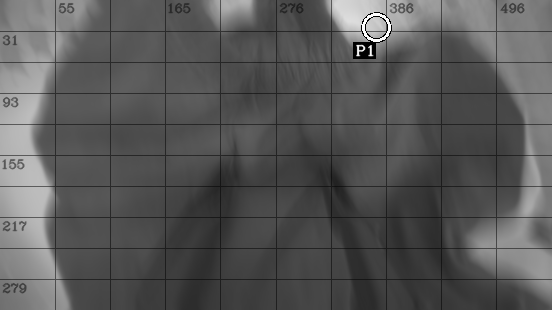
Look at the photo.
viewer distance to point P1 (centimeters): 12.9
